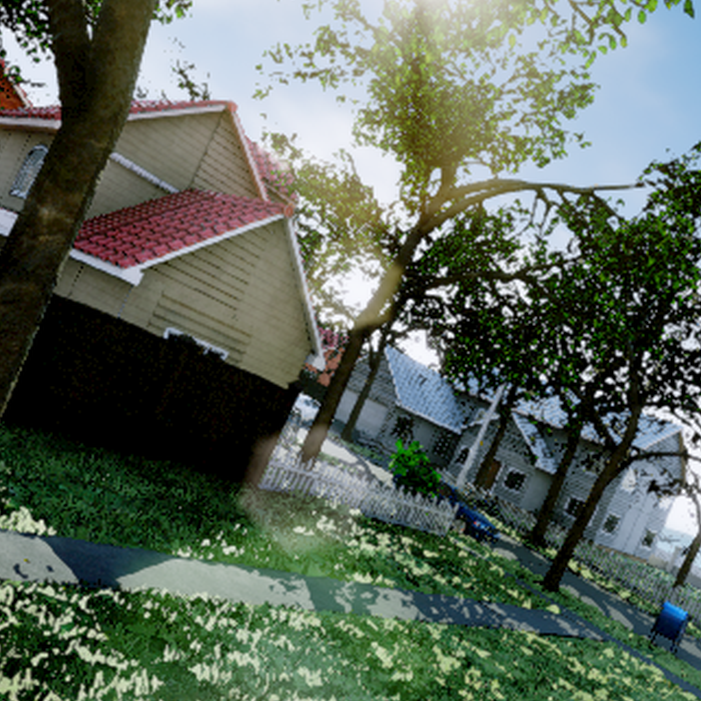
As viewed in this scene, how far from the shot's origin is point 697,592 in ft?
146

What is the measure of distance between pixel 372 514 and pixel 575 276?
998cm

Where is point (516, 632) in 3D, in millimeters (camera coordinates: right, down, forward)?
(3276, 5611, 13786)

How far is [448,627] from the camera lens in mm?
11705

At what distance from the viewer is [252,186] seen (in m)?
23.7

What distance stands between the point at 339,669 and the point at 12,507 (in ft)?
14.5

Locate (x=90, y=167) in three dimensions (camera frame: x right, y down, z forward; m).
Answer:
(-1.82, -1.28, 4.88)

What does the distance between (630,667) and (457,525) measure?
9335 mm

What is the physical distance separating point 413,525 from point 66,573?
13503 millimetres

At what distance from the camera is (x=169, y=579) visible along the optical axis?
27.6 ft

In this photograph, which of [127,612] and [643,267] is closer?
[127,612]

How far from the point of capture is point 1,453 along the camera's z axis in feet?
32.3

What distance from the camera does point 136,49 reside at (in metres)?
4.95

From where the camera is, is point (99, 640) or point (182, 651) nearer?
point (99, 640)

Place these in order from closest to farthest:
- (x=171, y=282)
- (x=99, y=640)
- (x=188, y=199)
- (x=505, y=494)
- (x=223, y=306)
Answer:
(x=99, y=640) → (x=171, y=282) → (x=223, y=306) → (x=188, y=199) → (x=505, y=494)

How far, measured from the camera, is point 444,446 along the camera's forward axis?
50.9 meters

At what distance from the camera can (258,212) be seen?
1819 cm

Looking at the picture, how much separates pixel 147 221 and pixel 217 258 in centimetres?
280

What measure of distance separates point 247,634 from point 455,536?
53.5 ft

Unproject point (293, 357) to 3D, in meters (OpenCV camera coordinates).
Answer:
(-1.68, 0.23, 20.31)

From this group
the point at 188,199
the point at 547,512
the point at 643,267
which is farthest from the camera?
the point at 547,512

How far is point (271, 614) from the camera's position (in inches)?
348

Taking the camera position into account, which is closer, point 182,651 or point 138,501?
point 182,651
